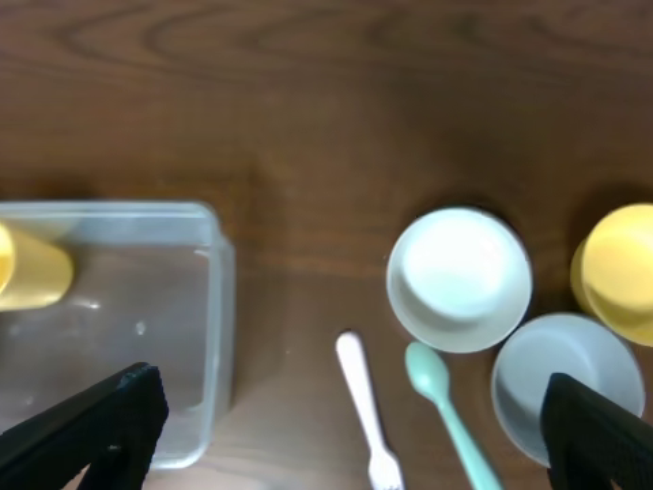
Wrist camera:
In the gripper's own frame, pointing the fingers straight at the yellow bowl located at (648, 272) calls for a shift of 27.8 cm to the right and 12.3 cm down.
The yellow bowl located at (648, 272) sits 42.0 cm from the gripper's fingertips.
